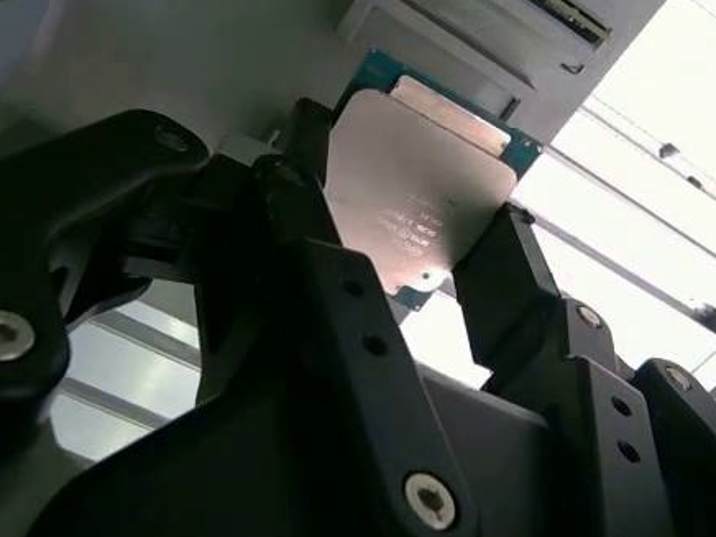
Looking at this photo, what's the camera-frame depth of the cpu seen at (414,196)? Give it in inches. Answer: 5.6in.
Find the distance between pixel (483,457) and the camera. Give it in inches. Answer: 3.2in.
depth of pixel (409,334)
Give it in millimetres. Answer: 244mm.
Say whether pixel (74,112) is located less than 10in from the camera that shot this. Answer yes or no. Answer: Yes.
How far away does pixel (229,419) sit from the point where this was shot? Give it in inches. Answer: 2.8in.
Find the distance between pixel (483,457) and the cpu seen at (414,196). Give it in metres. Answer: 0.073m.
